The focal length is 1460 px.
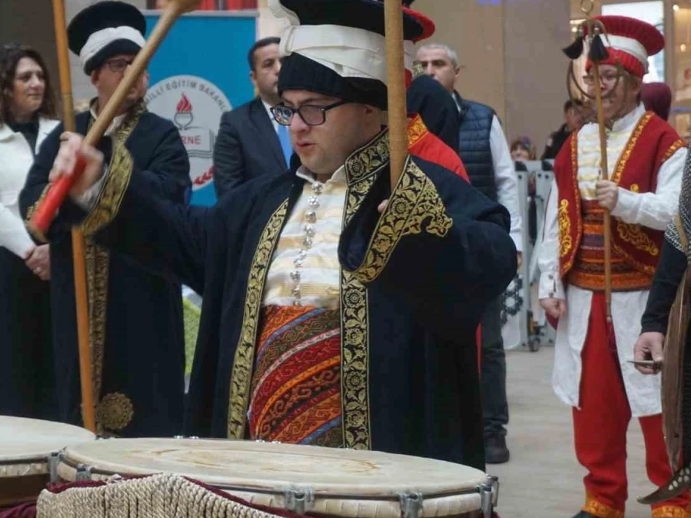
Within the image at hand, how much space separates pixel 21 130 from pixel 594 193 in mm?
2377

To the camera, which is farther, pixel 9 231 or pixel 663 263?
pixel 9 231

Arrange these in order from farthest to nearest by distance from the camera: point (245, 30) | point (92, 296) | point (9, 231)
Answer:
point (245, 30), point (9, 231), point (92, 296)

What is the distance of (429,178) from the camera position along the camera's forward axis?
274 centimetres

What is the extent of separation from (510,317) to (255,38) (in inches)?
105

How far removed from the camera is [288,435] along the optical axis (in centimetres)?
290

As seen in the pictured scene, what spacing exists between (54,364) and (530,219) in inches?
239

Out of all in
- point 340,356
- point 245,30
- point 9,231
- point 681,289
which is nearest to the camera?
point 340,356

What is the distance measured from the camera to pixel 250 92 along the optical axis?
26.5ft

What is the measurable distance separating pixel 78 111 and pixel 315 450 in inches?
142

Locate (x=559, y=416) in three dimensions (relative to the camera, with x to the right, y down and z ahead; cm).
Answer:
(117, 86, 802)

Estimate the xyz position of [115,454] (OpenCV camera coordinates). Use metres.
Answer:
(-0.37, 0.32, 2.35)

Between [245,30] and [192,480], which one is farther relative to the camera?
[245,30]

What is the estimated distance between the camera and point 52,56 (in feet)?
37.5

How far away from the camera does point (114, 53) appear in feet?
15.5

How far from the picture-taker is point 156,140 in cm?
486

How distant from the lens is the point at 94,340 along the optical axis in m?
4.71

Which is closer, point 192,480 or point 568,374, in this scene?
point 192,480

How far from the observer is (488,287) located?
2663 mm

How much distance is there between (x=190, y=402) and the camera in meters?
3.07

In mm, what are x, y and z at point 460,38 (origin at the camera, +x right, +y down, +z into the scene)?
(1087, -2080, 13766)

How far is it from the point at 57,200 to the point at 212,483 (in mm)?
894

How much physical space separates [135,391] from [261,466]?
256 centimetres
